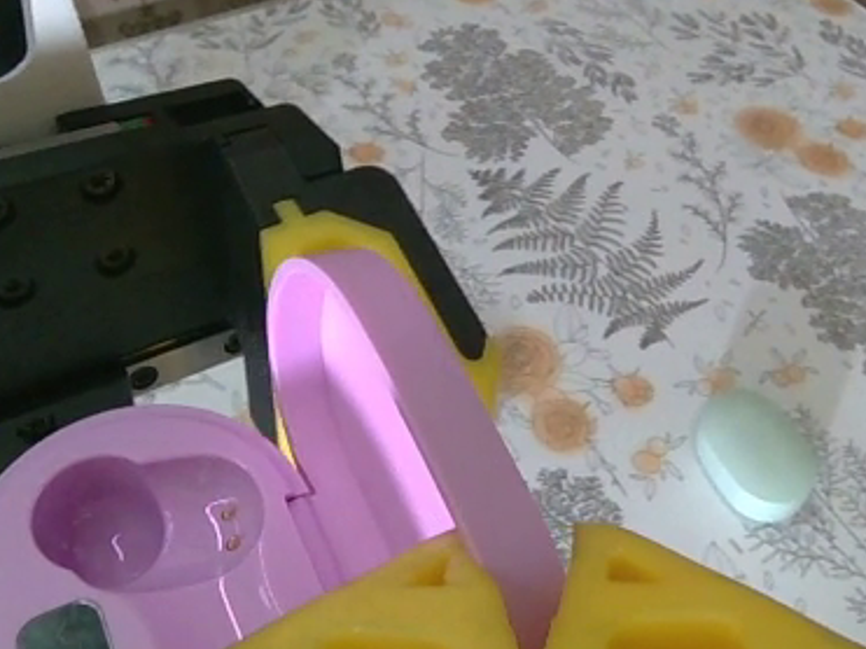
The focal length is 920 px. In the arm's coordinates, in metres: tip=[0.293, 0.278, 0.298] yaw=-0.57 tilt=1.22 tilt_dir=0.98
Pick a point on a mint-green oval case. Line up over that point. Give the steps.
Mint-green oval case: pixel (759, 454)
Spot straight below the gripper: (529, 577)
Offset right in the image ≈ 0.114 m
Offset up in the image ≈ 0.166 m
Image right, in the arm's axes = (cos(yaw), sin(yaw)) = (cos(-0.57), sin(-0.57)) = (0.842, -0.540)
Image up, in the arm's axes = (-sin(yaw), cos(yaw)) = (0.540, 0.842)
Move = offset right × image right + offset up × image up = 0.114 × (0.842, -0.540) + 0.166 × (0.540, 0.842) = (0.186, 0.078) m
New position = tip + move = (0.293, 0.278) + (0.186, 0.078) = (0.479, 0.356) m
Length of the move = √(0.186² + 0.078²) = 0.202 m
Lined up already (within 0.02 m)? 0.202 ≥ 0.02, so no
